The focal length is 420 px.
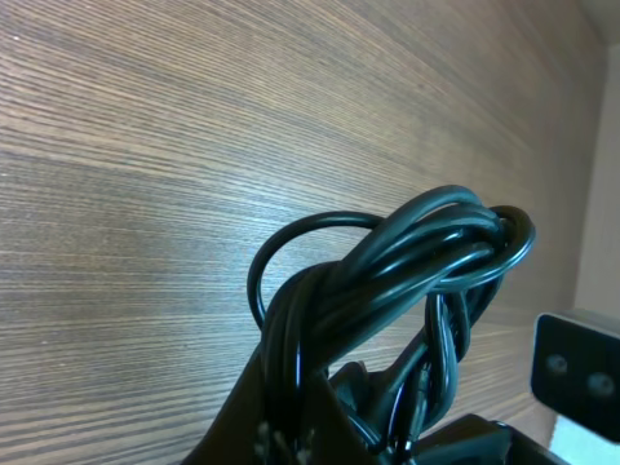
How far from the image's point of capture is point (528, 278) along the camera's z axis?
2.077ft

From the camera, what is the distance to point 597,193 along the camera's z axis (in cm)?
79.5

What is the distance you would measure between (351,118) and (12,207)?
24.0 centimetres

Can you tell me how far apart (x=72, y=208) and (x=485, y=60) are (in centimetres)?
45.2

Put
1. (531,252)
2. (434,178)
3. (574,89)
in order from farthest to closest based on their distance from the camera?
(574,89), (531,252), (434,178)

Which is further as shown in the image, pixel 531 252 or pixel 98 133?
pixel 531 252

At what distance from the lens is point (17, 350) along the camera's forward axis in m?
0.188

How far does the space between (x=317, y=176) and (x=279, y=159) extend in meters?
0.038

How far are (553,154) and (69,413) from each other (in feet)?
2.290

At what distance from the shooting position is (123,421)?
22.7cm

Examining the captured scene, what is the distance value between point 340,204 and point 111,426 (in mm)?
215

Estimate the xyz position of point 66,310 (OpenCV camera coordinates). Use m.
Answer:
(-0.122, 0.039, 0.202)

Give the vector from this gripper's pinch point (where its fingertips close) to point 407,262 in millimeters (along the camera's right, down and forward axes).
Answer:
(32, -26, 16)

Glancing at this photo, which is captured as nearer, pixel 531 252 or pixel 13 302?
pixel 13 302

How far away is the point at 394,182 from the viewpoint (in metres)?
0.381

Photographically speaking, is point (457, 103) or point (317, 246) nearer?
point (317, 246)

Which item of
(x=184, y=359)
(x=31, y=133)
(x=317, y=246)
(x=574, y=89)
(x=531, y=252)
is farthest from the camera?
(x=574, y=89)

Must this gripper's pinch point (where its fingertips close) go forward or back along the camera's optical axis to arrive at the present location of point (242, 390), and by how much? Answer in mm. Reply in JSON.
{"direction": "back", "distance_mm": 20}

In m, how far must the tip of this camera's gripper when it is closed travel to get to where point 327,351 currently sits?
0.013

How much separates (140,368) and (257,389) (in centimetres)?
18.4

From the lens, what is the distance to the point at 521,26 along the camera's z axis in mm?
530

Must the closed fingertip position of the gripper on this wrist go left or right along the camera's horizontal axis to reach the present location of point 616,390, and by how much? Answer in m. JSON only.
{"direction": "right", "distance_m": 0.120}

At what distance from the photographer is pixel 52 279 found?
19.6 cm

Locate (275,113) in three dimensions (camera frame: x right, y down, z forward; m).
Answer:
(-0.023, -0.080, 0.281)

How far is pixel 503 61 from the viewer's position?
0.507m

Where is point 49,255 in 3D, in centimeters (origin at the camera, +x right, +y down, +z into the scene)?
(-12.6, 1.1, 19.4)

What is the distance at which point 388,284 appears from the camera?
0.108 metres
